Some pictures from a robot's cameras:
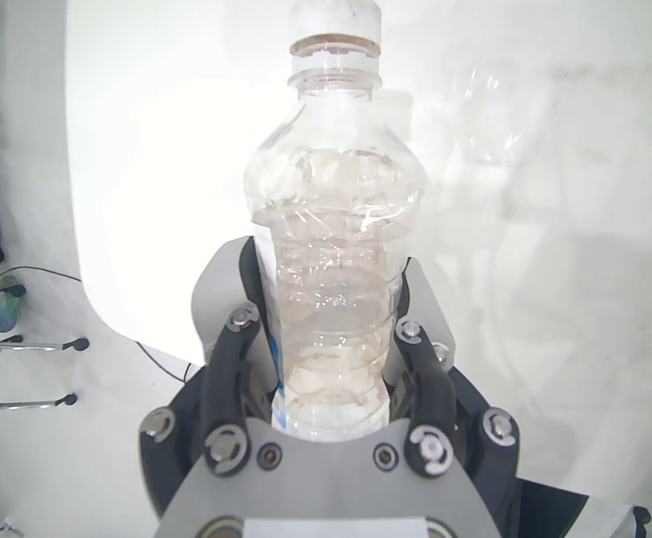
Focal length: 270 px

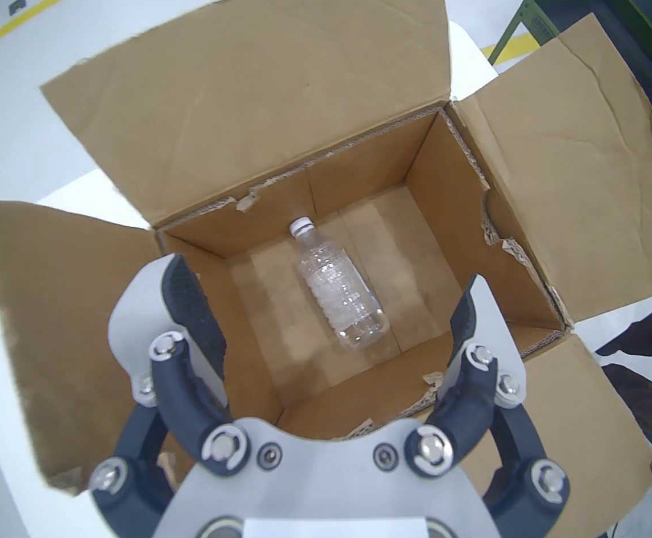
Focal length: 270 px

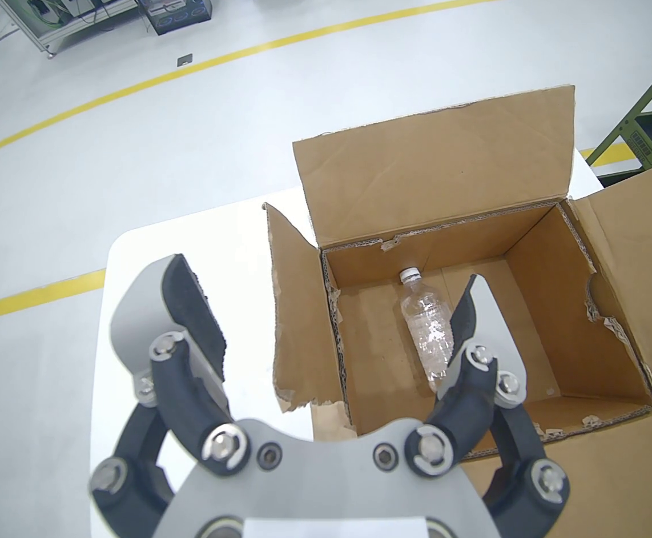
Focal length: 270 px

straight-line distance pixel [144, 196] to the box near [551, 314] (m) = 1.751
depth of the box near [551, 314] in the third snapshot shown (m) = 0.364
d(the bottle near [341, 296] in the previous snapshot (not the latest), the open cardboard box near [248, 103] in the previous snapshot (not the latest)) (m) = 0.232
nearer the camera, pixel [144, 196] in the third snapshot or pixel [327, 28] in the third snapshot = pixel [144, 196] in the third snapshot
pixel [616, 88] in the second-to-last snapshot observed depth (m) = 0.187
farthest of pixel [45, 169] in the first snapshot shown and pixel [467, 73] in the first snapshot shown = pixel [45, 169] in the first snapshot shown
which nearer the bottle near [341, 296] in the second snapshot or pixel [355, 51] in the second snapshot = pixel [355, 51] in the second snapshot
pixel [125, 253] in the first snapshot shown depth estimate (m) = 0.227
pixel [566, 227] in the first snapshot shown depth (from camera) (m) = 0.138
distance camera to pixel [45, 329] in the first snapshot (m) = 1.399
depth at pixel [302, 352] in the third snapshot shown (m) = 0.210
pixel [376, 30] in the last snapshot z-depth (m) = 1.686
